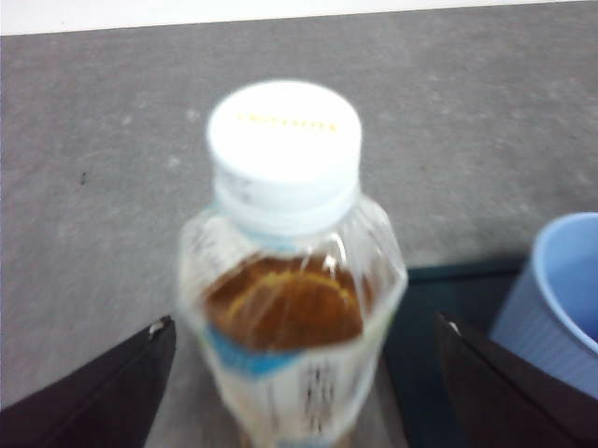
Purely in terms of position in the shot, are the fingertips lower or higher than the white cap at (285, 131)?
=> lower
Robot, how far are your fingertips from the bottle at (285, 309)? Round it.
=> 0.02 metres
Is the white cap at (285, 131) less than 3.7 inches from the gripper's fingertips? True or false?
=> true
